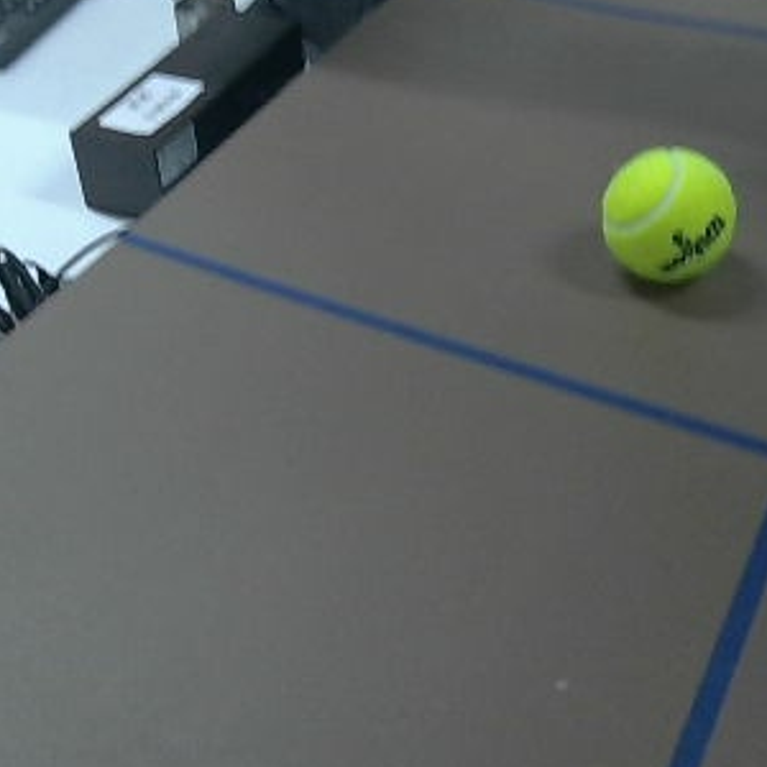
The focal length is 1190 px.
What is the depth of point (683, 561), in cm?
50.4
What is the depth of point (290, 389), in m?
0.608
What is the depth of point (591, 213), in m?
0.706
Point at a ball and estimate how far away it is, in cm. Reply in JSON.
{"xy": [671, 200], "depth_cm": 61.0}
